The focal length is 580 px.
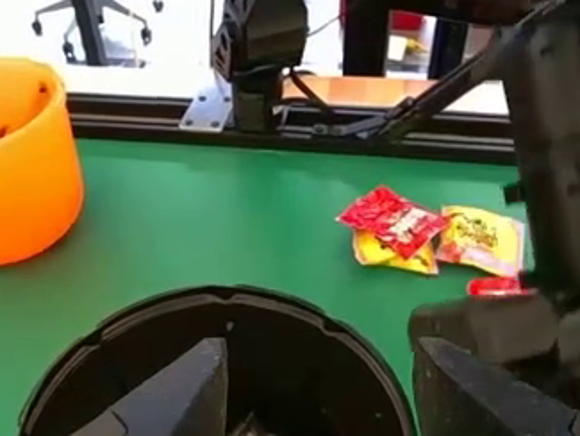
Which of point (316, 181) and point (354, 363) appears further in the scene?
point (316, 181)

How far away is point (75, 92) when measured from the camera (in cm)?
72.5

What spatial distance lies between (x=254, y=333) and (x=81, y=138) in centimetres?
44.6

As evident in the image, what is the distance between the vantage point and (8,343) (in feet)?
1.441

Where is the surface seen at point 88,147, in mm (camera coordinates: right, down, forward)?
(-230, -80, 650)

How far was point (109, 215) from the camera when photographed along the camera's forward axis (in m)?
0.559

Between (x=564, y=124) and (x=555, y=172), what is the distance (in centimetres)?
1.8

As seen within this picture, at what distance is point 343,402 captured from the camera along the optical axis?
0.987ft

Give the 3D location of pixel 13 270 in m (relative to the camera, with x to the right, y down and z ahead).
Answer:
(-0.250, 0.047, 0.502)

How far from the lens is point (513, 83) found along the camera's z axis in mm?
247

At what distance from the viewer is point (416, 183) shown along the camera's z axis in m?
0.592

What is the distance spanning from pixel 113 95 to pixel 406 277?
1.421 feet

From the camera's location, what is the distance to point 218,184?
59.4 cm

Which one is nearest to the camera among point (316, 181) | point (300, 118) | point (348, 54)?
point (316, 181)

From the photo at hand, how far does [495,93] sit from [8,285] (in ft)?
1.855

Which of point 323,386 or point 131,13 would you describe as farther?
point 131,13

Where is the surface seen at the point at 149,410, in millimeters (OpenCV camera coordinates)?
(-18, 25, 72)

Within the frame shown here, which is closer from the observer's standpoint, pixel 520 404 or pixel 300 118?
pixel 520 404

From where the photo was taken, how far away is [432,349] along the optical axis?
0.097 meters

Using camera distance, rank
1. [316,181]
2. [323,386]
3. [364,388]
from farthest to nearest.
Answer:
[316,181]
[323,386]
[364,388]

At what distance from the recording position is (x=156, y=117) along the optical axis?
683 millimetres

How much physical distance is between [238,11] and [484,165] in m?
0.289

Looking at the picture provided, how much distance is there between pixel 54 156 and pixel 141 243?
0.109 meters
